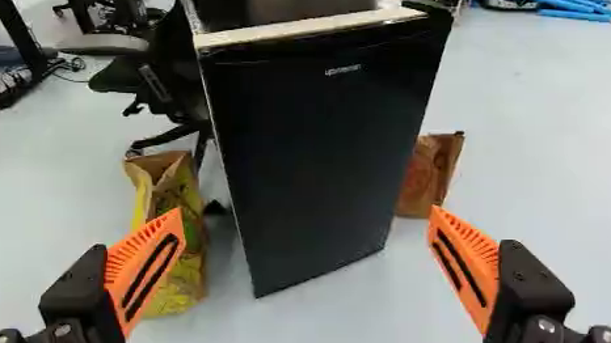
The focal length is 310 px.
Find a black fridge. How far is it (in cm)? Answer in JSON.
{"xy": [320, 68], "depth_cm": 52.4}
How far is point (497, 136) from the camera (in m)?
1.551
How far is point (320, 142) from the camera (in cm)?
63.1
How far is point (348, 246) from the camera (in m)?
0.950
